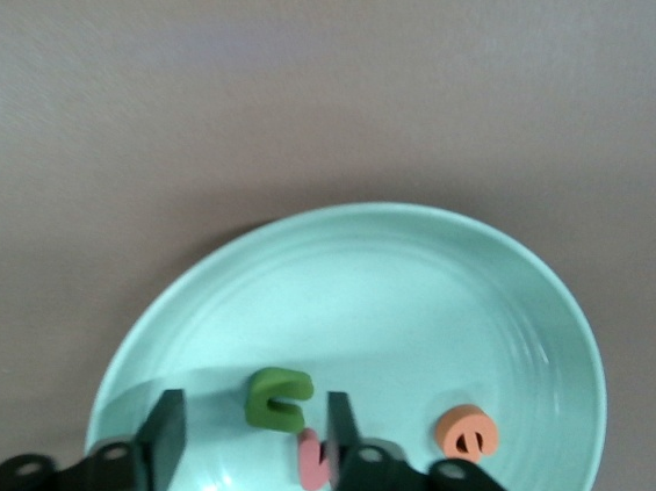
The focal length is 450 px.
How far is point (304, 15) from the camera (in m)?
0.158
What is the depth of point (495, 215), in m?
0.181
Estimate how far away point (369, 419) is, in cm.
18.9
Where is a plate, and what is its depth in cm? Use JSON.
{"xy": [415, 309], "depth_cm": 18.0}
